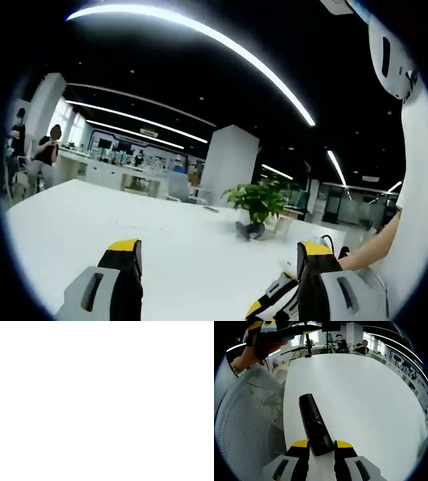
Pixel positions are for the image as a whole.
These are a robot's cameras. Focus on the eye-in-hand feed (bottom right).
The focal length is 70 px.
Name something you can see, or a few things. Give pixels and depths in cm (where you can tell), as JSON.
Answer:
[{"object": "white table", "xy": [364, 404], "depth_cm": 18.3}, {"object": "grey mesh chair", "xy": [247, 421]}, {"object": "black remote control", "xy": [314, 421], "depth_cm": 13.9}]

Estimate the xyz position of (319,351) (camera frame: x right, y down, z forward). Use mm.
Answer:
(-78, -1861, 1868)

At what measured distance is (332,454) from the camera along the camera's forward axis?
11.3cm

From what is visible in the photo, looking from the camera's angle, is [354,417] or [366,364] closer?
[354,417]

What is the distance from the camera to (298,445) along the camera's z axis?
8.3cm

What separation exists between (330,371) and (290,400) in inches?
8.71

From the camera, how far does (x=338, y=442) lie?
9.4 centimetres

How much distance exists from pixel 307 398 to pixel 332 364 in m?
0.304

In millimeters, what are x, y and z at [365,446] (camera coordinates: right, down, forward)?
(100, 93, 115)

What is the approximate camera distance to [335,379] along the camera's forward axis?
262 mm

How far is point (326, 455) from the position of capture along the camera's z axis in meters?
0.114

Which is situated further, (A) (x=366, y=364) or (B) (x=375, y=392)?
(A) (x=366, y=364)

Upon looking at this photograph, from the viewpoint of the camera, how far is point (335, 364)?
36.2 centimetres

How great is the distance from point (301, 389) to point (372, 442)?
269mm

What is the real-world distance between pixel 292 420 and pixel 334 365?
1.170ft

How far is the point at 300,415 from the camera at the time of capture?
6.91 inches

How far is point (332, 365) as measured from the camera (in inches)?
14.17

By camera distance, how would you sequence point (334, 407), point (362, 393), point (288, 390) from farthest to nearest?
1. point (288, 390)
2. point (362, 393)
3. point (334, 407)
